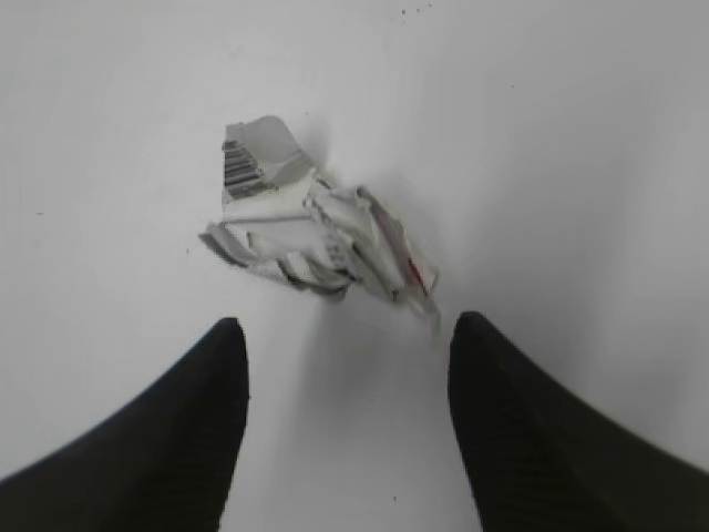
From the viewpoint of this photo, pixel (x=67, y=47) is 16.8 centimetres away.
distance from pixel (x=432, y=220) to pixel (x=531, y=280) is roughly 3.8 centimetres
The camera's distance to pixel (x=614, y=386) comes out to 18.0 centimetres.
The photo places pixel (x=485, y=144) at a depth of 17.3 centimetres.
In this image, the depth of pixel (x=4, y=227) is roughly 17.1 centimetres.
